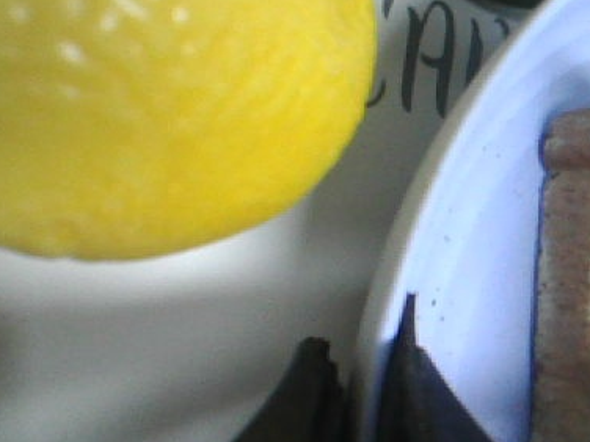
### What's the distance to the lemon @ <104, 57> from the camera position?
0.077 metres

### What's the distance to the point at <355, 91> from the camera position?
0.104 metres

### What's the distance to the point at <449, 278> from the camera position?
0.153 metres

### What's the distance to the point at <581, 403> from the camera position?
0.155 metres

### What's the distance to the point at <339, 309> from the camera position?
0.160 metres

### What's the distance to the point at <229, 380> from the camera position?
0.143 metres

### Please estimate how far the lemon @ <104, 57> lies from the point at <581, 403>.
0.123 metres

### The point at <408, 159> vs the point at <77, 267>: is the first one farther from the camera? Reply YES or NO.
YES

